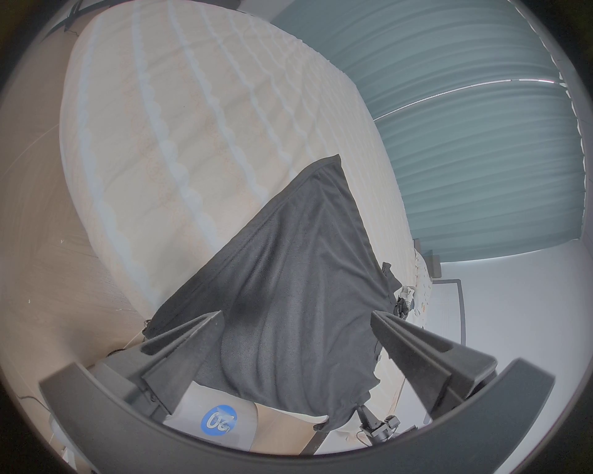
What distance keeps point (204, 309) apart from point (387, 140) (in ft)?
5.52

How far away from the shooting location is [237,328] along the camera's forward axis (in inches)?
5.96

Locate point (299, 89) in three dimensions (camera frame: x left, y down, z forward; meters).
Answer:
(-0.007, -0.350, 0.296)

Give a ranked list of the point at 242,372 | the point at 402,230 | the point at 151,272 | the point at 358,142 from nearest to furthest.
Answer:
the point at 151,272
the point at 242,372
the point at 358,142
the point at 402,230

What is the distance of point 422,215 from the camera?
139.7 centimetres

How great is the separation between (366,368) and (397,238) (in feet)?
2.07

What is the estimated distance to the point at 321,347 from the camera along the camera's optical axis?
23.7cm

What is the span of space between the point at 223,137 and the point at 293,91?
24.3 centimetres

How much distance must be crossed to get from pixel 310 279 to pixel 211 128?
0.24 meters

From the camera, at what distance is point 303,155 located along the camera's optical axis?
0.27m

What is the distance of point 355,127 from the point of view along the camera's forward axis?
54.5cm

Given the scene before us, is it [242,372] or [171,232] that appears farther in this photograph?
[242,372]

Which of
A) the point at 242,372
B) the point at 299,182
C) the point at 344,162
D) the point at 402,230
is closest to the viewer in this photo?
the point at 242,372

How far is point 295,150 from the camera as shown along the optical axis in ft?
0.83

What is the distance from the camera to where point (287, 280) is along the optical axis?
0.20 m

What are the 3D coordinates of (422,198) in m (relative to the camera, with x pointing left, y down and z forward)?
(-1.236, -0.378, 1.299)

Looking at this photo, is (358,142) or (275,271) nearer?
(275,271)

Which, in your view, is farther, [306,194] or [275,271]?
[306,194]

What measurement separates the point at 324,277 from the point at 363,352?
29.1cm

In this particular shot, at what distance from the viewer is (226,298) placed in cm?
14.8

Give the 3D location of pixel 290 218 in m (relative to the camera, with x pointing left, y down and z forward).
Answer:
(0.008, -0.025, 0.219)

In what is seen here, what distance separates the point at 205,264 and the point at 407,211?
6.058ft

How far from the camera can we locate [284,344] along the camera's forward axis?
0.620ft
